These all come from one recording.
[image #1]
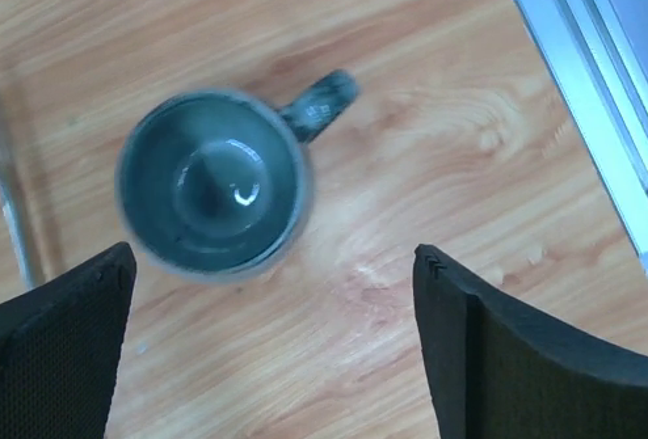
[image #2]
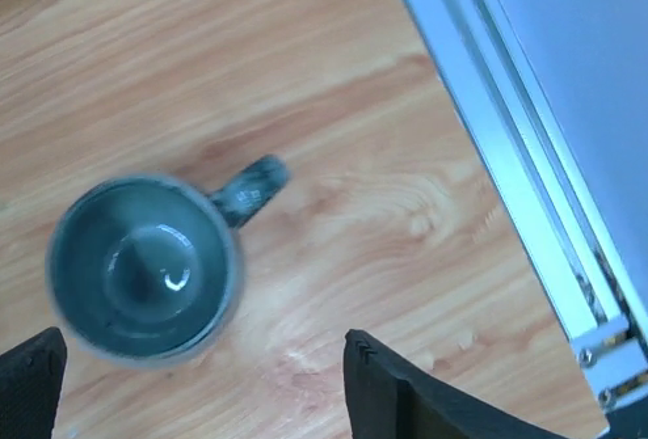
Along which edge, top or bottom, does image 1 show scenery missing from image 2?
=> Bottom
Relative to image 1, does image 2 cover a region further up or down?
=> Up
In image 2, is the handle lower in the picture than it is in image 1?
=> Yes
